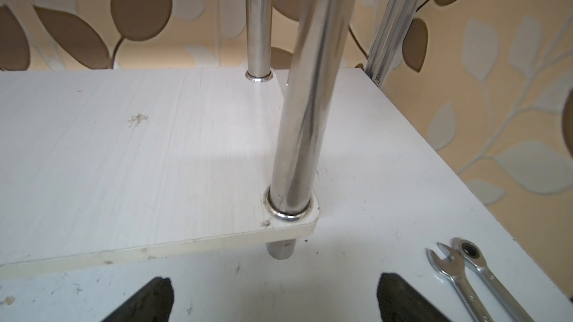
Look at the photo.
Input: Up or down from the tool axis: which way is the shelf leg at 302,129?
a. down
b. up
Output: b. up
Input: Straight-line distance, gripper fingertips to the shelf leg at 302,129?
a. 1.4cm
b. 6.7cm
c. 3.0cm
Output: b. 6.7cm
